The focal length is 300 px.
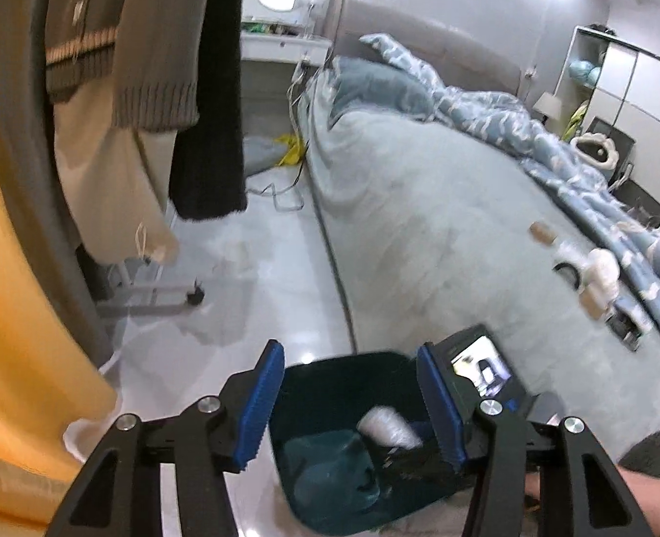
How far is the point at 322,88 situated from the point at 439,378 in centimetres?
135.2

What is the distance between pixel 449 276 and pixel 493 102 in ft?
5.685

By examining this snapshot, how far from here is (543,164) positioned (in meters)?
0.769

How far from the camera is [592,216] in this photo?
489 millimetres

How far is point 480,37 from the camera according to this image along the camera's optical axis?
4.742 ft

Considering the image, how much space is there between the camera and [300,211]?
3.803 feet

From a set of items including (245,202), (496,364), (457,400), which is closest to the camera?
(457,400)

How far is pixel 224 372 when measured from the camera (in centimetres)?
61.8

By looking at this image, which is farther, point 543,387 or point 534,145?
point 534,145

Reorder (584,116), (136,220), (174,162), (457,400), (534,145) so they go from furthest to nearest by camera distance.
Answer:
(584,116) → (534,145) → (174,162) → (136,220) → (457,400)

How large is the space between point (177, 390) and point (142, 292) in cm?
32.0

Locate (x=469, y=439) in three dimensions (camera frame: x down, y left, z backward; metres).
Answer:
(0.047, -0.037, -0.065)

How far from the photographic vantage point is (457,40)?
4.646 feet

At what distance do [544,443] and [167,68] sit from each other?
1.156 ft

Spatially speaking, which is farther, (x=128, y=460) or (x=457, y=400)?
(x=457, y=400)

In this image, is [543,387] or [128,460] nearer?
[128,460]

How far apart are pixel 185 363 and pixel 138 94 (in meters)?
0.572

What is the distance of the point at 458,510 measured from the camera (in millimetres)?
233

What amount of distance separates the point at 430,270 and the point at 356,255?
27.5 centimetres

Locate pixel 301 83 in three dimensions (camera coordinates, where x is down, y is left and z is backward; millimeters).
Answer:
(-965, 164, -1365)

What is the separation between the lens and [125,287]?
25.51 inches

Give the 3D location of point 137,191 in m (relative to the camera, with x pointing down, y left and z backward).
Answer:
(-0.112, 0.285, -0.367)

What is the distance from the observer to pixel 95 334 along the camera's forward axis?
1.578ft
